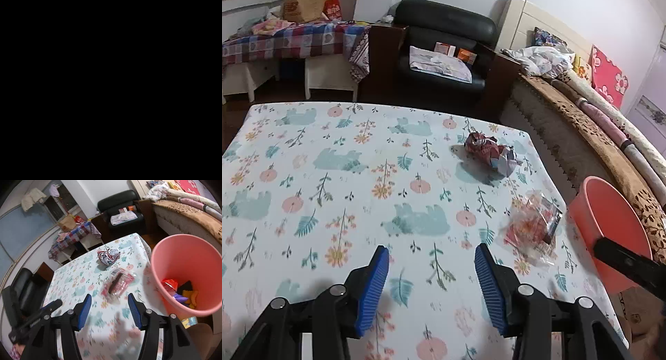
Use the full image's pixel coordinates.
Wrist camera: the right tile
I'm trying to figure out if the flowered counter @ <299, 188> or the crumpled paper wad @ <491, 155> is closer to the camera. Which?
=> flowered counter
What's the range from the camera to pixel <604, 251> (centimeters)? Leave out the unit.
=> 12.8
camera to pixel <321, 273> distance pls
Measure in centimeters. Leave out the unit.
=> 13.9
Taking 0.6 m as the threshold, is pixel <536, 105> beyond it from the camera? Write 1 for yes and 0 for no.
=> 1
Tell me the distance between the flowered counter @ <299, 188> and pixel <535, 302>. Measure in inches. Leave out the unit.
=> 8.9
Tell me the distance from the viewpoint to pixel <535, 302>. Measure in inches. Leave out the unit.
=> 2.6
